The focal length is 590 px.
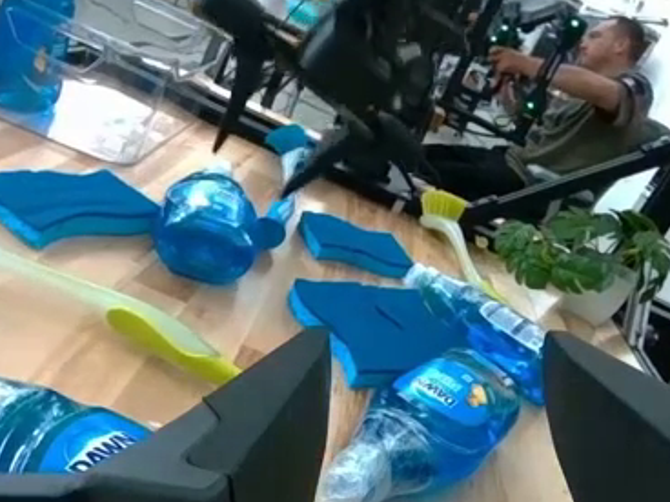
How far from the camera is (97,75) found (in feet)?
1.836

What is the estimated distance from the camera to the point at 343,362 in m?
0.409

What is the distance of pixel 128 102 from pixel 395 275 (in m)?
0.302

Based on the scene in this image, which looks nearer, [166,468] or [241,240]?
[166,468]

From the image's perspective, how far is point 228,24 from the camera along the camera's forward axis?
397 mm

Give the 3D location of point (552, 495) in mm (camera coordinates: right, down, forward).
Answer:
(144, 163, 376)

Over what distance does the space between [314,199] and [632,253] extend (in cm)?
36.8

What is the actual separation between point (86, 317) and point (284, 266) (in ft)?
0.594

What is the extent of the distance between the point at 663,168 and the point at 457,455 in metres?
0.565

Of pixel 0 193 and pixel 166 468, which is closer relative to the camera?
pixel 166 468

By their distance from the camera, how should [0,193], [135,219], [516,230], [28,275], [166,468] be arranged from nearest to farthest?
1. [166,468]
2. [28,275]
3. [0,193]
4. [135,219]
5. [516,230]

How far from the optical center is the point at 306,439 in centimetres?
8.4

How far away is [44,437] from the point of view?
23.0 centimetres

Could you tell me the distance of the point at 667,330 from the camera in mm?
774

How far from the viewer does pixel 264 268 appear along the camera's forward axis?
1.617ft

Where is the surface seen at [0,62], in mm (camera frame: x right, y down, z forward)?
(-278, -158, 524)

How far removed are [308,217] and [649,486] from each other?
0.532 m

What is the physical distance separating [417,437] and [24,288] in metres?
0.242

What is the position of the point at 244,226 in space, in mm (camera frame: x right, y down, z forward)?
(-62, -17, 423)

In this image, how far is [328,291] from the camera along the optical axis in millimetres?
465

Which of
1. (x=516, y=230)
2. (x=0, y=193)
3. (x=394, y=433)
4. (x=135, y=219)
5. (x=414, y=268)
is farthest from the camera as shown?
(x=516, y=230)

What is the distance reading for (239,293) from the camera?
1.460 ft

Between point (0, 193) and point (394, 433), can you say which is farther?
point (0, 193)
